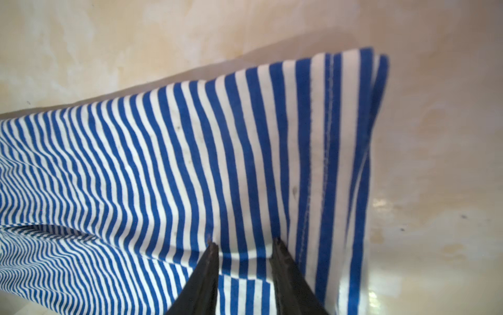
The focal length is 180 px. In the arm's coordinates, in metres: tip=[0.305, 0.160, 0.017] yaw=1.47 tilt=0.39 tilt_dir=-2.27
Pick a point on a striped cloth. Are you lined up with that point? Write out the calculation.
Striped cloth: at (233, 160)
Going straight down, the gripper lands at: (249, 249)
Error right in the image ~ -0.009 m
Error up in the image ~ 0.047 m
Image right, in the arm's axes = (cos(yaw), sin(yaw)) = (cos(1.47), sin(1.47)) = (0.101, 0.995)
Image up, in the arm's axes = (-sin(yaw), cos(yaw)) = (-0.995, 0.101)
Move = error right * image right + error up * image up = -0.009 * (0.101, 0.995) + 0.047 * (-0.995, 0.101) = (-0.048, -0.004) m
Target = tip + move = (0.305, 0.160) + (-0.048, -0.004) = (0.257, 0.156) m
Distance to move = sqrt((-0.048)**2 + (-0.004)**2) = 0.048 m
Lined up (within 0.02 m)? 0.048 >= 0.02, so no
